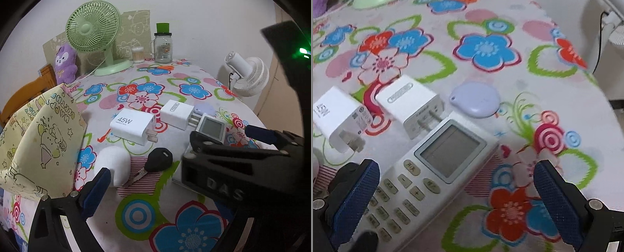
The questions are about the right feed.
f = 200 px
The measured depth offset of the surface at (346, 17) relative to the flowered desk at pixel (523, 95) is 158 millimeters.
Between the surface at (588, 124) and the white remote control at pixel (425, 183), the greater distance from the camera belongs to the surface at (588, 124).
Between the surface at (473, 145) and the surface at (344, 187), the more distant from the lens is the surface at (473, 145).
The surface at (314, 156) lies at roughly 142 millimeters from the camera.
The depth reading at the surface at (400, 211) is 112 millimeters.
